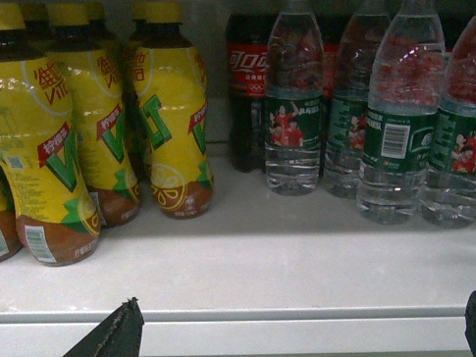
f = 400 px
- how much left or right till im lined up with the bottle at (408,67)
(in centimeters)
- 11.5 cm right
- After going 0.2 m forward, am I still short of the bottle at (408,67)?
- Yes
